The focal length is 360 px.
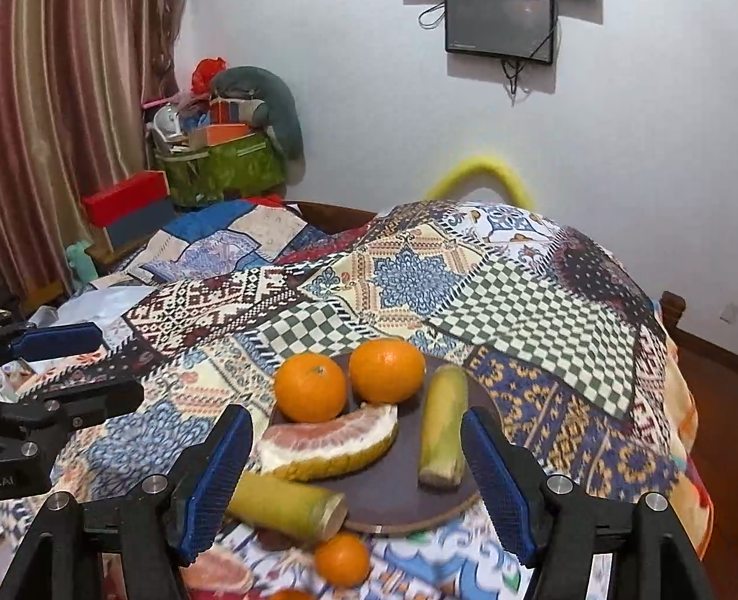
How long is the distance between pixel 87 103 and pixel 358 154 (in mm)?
1399

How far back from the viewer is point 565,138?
1.099m

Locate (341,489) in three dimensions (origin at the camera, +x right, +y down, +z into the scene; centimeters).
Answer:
(-1.9, 14.1, 24.4)

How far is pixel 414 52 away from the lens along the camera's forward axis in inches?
46.56

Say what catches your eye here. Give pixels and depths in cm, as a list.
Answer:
- plate [411, 505]: 22.8 cm
- pomelo wedge [330, 447]: 24.9 cm
- printed patchwork cloth [528, 309]: 46.0 cm
- oranges [387, 371]: 29.5 cm

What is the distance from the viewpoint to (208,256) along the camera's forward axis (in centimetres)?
92.3

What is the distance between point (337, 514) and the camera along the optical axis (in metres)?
0.190

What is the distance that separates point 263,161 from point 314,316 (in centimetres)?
144.9

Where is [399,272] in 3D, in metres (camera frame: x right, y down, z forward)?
(0.043, -0.039, 0.517)

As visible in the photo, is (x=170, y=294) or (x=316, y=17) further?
(x=316, y=17)

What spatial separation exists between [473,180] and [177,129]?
57.10 inches

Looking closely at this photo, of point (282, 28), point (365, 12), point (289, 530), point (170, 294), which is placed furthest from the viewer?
point (282, 28)

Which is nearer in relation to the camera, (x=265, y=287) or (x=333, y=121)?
(x=265, y=287)

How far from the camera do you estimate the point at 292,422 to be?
29.1cm

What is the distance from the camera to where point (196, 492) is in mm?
68

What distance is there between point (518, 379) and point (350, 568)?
0.252m

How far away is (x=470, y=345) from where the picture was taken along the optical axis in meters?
0.401

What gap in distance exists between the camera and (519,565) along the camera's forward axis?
185 mm
